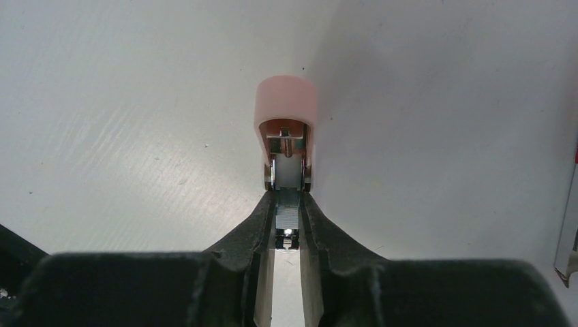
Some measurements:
Query: How far is pixel column 539, row 58 from me, looking through this camera? [mm] Just the number.
Result: 151
Query: In three-dimensional space, how far apart are pixel column 539, row 58 and pixel column 263, row 213? [mm] Just the number.
Result: 163
Query: Pixel column 120, row 231 to pixel column 271, row 216, how far? [mm] Just the number.
Result: 127
Query: pixel column 257, row 230 vs pixel column 424, row 112, which is further away
Result: pixel column 424, row 112
Query: Judging from the image, how far is pixel column 424, row 112 from pixel column 257, row 230? [mm] Just the number.
Result: 117
Query: Estimate how far from the lens pixel column 271, row 216 is. [mm] Just the number.
Result: 109
Query: Need the farther of pixel column 263, row 213 and pixel column 120, row 231 from the camera.
Result: pixel column 120, row 231
Query: depth from camera for pixel column 308, row 131
[mm] Just the number.
Result: 117
